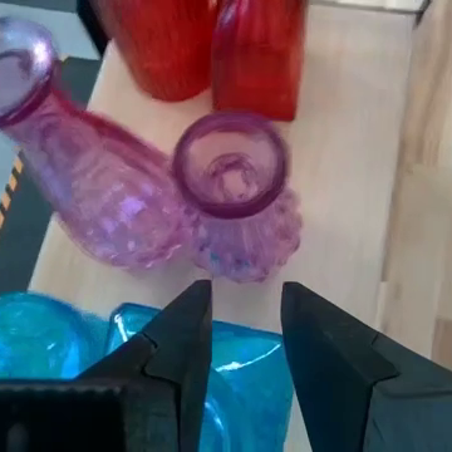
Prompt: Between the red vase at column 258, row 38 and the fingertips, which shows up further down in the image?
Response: The fingertips are further down in the image.

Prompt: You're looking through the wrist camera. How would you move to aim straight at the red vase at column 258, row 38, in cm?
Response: I'd say 1.0cm to the right and 7.5cm up.

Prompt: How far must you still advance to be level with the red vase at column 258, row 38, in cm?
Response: The red vase at column 258, row 38: 11.6cm.

